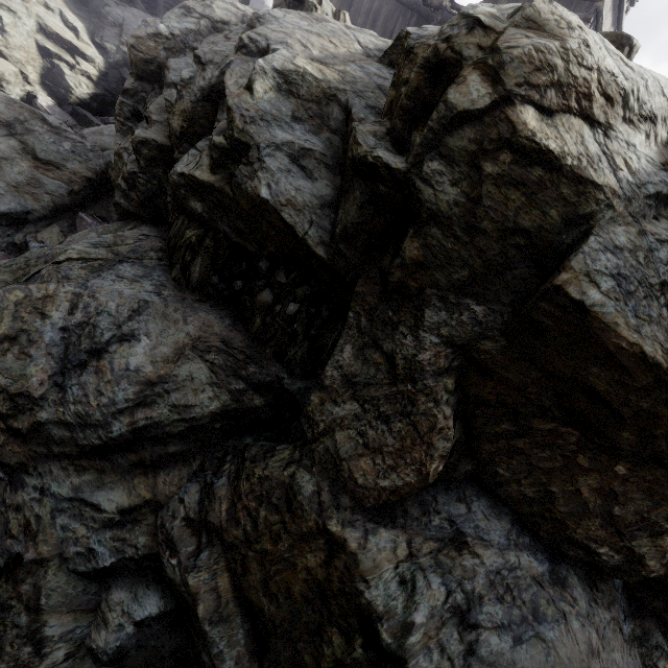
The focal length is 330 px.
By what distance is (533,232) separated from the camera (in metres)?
2.19

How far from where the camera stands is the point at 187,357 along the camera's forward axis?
10.6 feet

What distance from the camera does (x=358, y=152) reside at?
8.04 feet

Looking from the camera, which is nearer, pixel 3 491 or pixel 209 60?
pixel 3 491

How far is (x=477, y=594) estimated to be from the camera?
7.17 ft

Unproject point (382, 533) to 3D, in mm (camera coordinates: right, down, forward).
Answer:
(330, 1361, 2273)

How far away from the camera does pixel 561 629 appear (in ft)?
7.57

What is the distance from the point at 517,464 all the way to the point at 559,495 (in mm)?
391

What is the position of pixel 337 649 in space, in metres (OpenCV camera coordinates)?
(0.02, 1.90, 2.01)

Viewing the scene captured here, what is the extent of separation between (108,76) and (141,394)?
688 inches

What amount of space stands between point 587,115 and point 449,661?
337 cm

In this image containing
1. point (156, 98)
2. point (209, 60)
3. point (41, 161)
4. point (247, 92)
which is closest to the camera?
point (247, 92)

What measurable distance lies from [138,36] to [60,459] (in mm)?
6346

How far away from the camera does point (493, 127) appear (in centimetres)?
201

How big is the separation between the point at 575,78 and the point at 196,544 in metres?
4.22

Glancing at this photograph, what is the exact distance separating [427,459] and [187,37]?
23.2 ft

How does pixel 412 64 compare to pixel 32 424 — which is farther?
pixel 32 424

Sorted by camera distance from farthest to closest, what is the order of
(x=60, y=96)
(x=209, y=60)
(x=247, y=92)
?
(x=60, y=96), (x=209, y=60), (x=247, y=92)

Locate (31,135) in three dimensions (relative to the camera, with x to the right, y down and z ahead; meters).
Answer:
(-5.98, -3.94, 6.61)

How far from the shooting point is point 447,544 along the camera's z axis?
2.40m

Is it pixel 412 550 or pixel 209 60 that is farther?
pixel 209 60

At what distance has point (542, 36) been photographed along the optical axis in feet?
6.67

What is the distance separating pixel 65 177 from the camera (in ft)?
22.1
